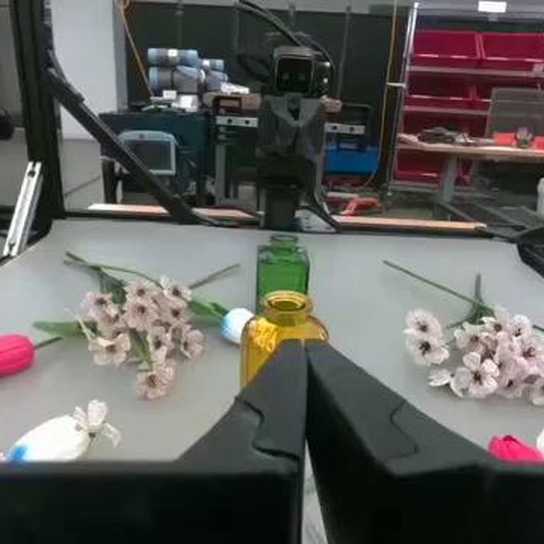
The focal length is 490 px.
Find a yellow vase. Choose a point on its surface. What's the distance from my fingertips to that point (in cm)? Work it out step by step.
Where the fingertips would meet: at (307, 357), depth: about 10.9 cm
Yellow vase: at (284, 322), depth: about 31.6 cm
Forward = object depth - fingertip depth = 31.6 - 10.9 = 20.7 cm
Right of the fingertips: about 0.6 cm
Down from the fingertips: about 1.3 cm
Straight-line distance = sqrt(forward^2 + right^2 + down^2) = sqrt(20.7^2 + 0.6^2 + 1.3^2) = 20.7 cm
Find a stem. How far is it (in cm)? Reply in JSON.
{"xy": [212, 278], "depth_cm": 59.5}
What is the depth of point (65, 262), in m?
0.631
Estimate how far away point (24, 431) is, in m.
0.336
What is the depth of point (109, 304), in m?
0.412
